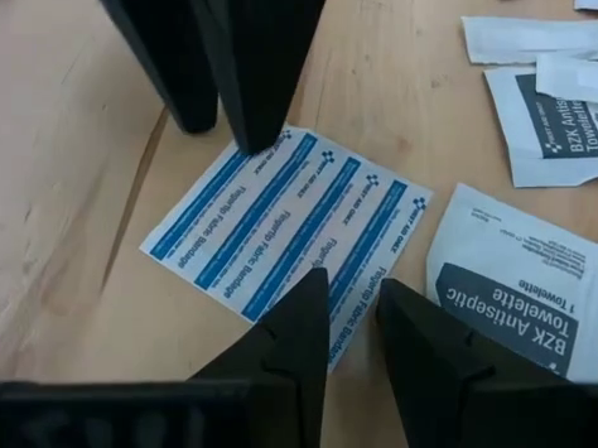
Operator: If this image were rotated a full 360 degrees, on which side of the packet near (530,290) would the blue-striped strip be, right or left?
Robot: left
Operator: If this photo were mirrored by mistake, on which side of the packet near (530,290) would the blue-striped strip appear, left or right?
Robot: right
